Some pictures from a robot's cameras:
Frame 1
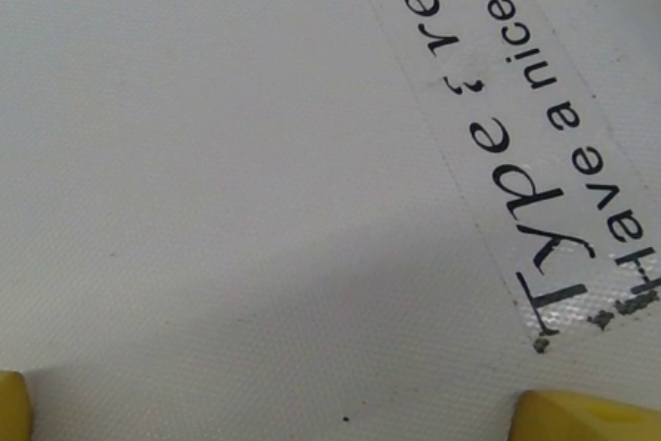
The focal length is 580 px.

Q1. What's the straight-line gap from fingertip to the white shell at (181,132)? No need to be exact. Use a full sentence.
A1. The gap from the gripper tips to the white shell at (181,132) is around 2 inches.

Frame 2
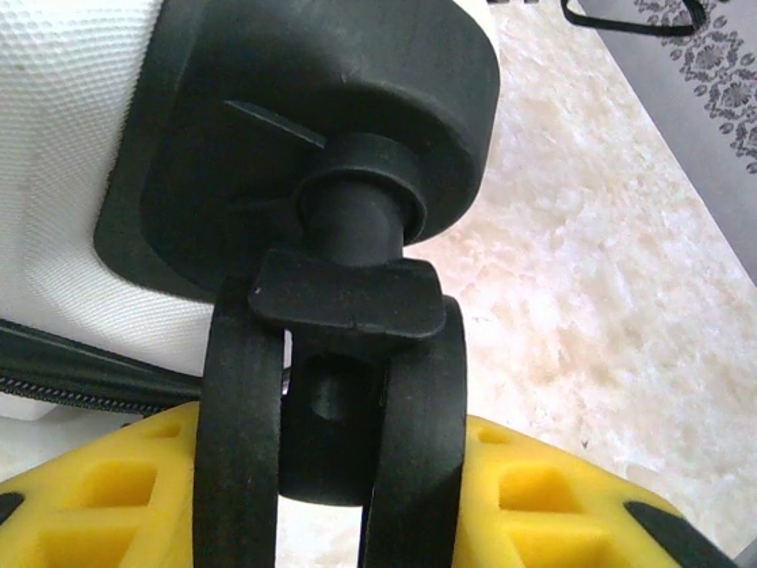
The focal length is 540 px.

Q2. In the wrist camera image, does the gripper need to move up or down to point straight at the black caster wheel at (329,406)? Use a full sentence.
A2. To be aimed dead at the black caster wheel at (329,406), I should move in my camera view up.

